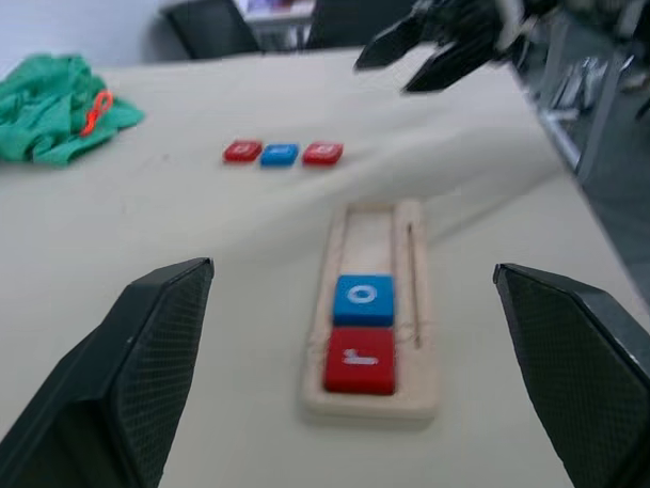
the point at 475,216 distance to camera:
10.8 inches.
which farther the point at 581,339 or the point at 450,371:
The point at 450,371.
the point at 157,453 z-depth:
2.7 inches.
